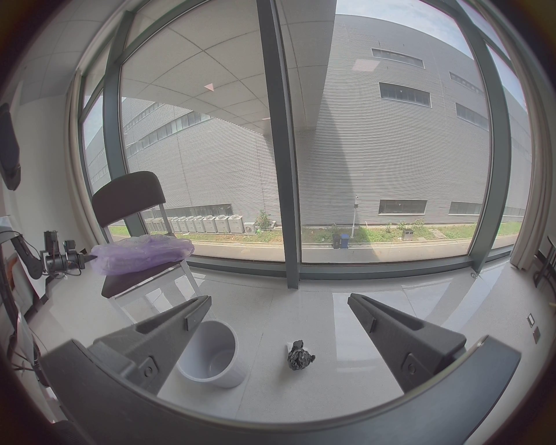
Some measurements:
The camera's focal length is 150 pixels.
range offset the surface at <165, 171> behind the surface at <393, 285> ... 6.4 in
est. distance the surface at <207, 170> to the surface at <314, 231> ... 28.3 in
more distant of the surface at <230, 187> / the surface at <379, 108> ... the surface at <230, 187>
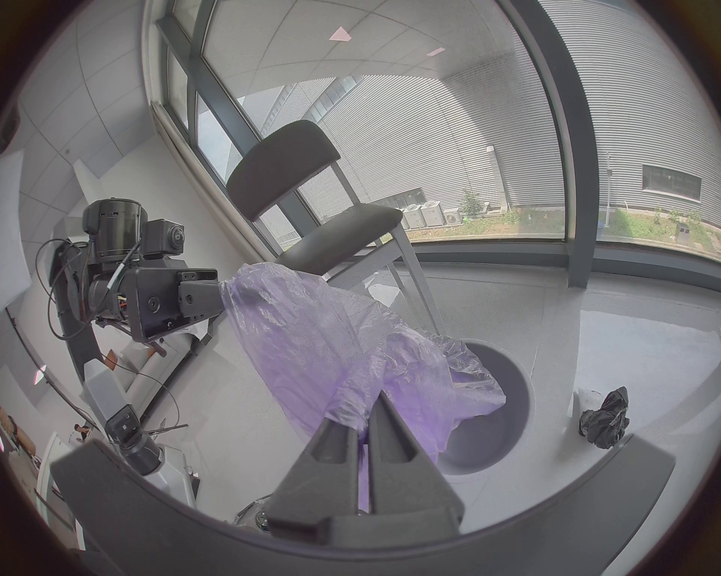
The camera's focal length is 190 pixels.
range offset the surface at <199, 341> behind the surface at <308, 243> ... 54.3 in
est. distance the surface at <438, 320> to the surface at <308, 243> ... 16.7 in
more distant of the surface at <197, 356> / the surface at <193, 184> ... the surface at <197, 356>
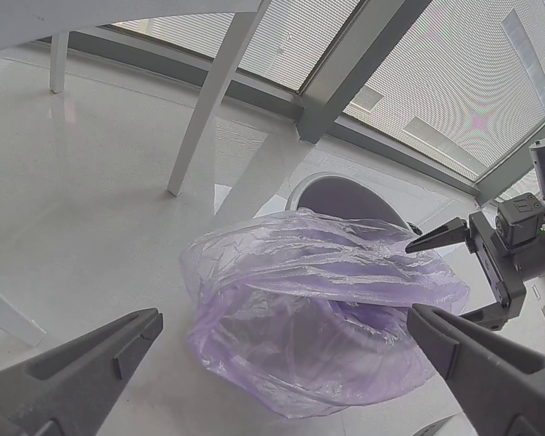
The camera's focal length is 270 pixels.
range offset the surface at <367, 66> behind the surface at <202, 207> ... 4.1 in
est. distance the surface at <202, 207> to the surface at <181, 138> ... 7.2 in
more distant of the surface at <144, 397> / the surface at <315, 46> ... the surface at <315, 46>
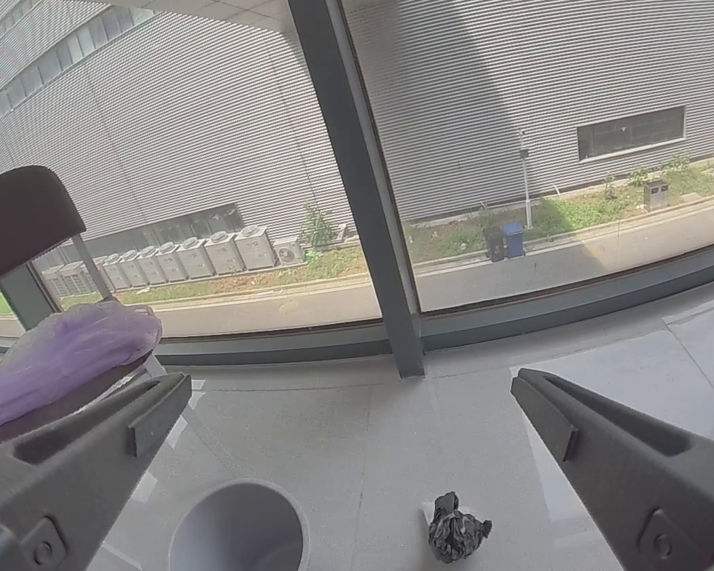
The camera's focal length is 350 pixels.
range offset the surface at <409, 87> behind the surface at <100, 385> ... 6.0 in
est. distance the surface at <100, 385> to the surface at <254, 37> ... 28.7 in
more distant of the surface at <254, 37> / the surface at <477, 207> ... the surface at <477, 207>
